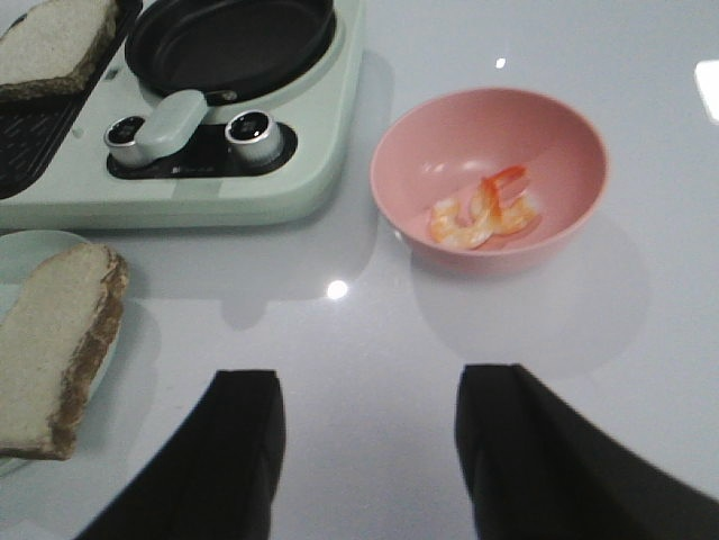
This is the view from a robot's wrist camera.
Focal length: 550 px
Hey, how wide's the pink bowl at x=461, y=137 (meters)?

roughly 0.126 m

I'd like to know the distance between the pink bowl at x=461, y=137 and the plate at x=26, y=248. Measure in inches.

The distance is about 12.6 in.

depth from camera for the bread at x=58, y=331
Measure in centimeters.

31.9 cm from the camera.

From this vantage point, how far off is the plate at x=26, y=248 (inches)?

16.1 in.

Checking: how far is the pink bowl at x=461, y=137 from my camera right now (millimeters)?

365 mm.

